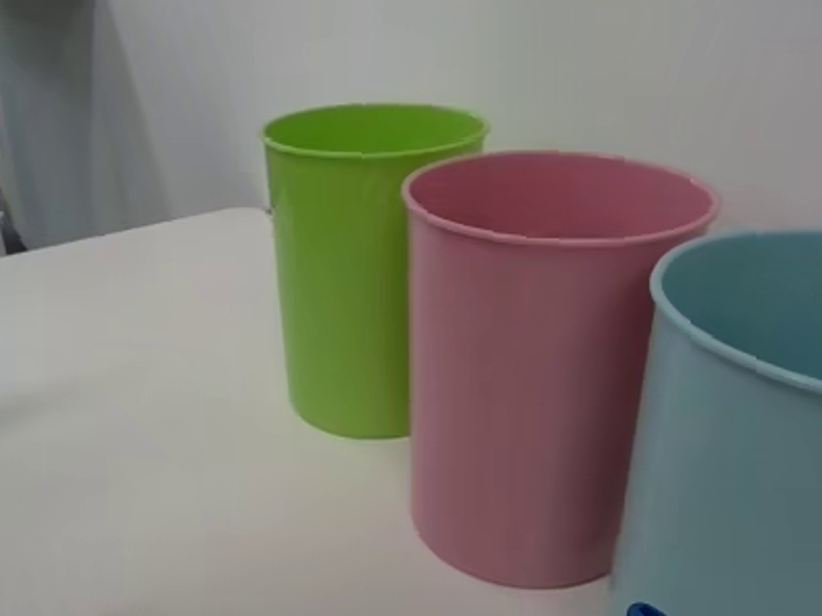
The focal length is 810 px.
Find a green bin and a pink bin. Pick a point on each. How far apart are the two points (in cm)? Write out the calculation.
Green bin: at (340, 231), depth: about 54.4 cm
Pink bin: at (533, 309), depth: about 38.8 cm
Gap across the image: about 11.4 cm
Depth gap = 54.4 - 38.8 = 15.6 cm
Total distance = sqrt(gap across the image^2 + depth gap^2) = sqrt(11.4^2 + 15.6^2) = 19.3 cm
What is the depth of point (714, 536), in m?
0.307
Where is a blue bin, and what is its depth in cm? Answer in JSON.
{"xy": [724, 495], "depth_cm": 29.5}
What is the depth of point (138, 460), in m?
0.621
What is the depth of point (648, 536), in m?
0.346
